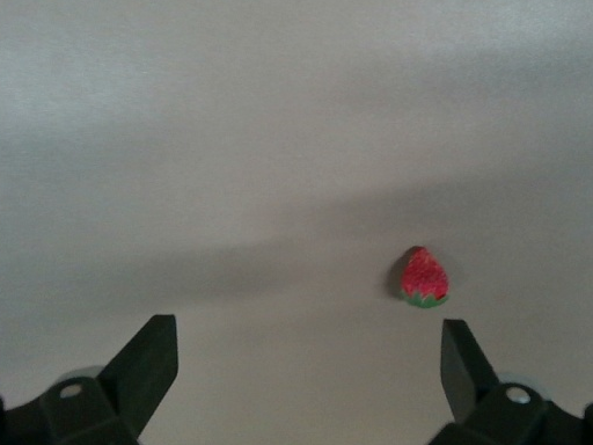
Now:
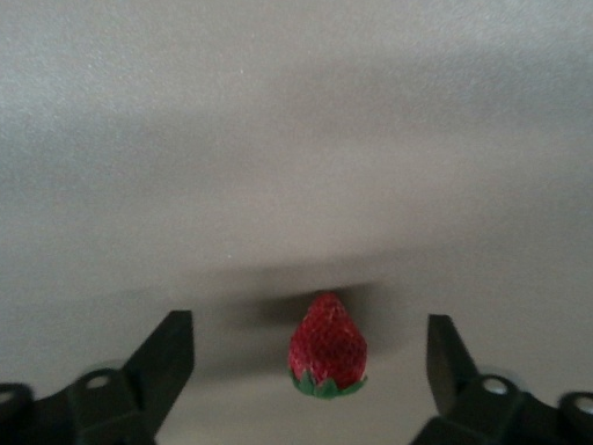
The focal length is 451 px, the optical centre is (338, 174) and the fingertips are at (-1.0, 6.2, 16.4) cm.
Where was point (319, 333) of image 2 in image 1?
[421, 269]
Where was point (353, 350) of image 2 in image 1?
[442, 279]
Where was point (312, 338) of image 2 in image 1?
[418, 272]
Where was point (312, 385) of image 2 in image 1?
[419, 299]
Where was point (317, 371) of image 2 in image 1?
[422, 291]
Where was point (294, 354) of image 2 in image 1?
[407, 281]
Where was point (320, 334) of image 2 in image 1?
[422, 270]
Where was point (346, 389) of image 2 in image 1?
[439, 301]
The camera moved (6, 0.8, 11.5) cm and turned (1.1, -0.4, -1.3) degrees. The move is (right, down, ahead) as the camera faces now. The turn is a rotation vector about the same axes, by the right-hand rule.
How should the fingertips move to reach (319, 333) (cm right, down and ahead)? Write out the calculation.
Match in image 1: (421, 269)
Lens distortion: small
Without the rotation = (421, 269) rotated by (-1.1, 0.4, 1.3) degrees = (422, 280)
Parallax in x = 422 - 319 = 103 px
Pixels from centre = 422 - 338 = 84 px
Depth = (focal length * move right - pixels from centre * move ahead) / parallax = (451 * 6 - 84 * 11.5) / 103 = (2706 - 966) / 103 = 1740 / 103 = 16.9 cm
Right of the camera = (x - centre x) * depth / focal length = (319 - 338) * 16.9 / 451 = -0.7 cm
Down from the camera = (y - centre y) * depth / focal length = (333 - 174) * 16.9 / 451 = 6.0 cm
From the fingertips = (right, down, depth) - fingertips = (-0.7, 6.0, 16.9) - (-1.0, 6.2, 16.4) = (0.3, -0.2, 0.5) cm
Between the fingers? yes
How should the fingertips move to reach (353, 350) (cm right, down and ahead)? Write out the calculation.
Match in image 1: (442, 279)
Lens distortion: small
Without the rotation = (442, 279) rotated by (-1.1, 0.4, 1.3) degrees = (443, 291)
Parallax in x = 443 - 353 = 90 px
Pixels from centre = 443 - 338 = 105 px
Depth = (focal length * move right - pixels from centre * move ahead) / parallax = (451 * 6 - 105 * 11.5) / 90 = (2706 - 1207.5) / 90 = 1498.5 / 90 = 16.6 cm
Right of the camera = (x - centre x) * depth / focal length = (353 - 338) * 16.6 / 451 = 0.6 cm
Down from the camera = (y - centre y) * depth / focal length = (350 - 174) * 16.6 / 451 = 6.5 cm
From the fingertips = (right, down, depth) - fingertips = (0.6, 6.5, 16.6) - (-1.0, 6.2, 16.4) = (1.6, 0.3, 0.2) cm
Between the fingers? yes
